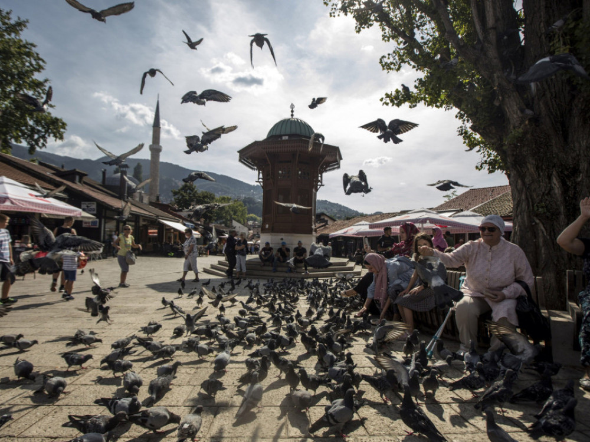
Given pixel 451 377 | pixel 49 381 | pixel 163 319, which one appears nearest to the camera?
pixel 49 381

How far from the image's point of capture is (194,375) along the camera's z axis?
128 inches

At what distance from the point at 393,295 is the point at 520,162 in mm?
3866

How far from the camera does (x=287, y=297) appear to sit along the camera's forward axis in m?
7.30

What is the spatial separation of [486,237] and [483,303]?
83cm

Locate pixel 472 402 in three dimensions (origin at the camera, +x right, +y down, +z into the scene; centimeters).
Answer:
(161, 165, 270)

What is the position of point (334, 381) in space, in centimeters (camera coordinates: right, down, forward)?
(39, 155, 287)

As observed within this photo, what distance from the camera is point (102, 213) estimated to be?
2311cm

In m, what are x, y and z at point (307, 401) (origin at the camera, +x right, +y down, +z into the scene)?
(0.10, 1.49, 2.46)

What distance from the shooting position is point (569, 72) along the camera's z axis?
5.43 metres

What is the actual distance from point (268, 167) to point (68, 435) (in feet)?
53.2

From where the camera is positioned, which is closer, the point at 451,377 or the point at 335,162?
the point at 451,377

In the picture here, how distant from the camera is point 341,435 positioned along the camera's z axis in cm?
221

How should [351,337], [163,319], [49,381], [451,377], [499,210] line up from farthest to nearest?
[499,210], [163,319], [351,337], [451,377], [49,381]

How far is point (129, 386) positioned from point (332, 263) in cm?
1297

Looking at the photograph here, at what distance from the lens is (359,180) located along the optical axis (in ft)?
34.1

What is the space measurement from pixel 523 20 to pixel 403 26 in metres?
2.83

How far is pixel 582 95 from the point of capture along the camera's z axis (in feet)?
17.5

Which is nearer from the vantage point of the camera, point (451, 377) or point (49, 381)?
point (49, 381)

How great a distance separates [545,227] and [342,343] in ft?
15.6

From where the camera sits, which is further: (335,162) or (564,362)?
(335,162)

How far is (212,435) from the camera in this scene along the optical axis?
2182 mm

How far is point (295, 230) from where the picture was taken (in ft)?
54.3
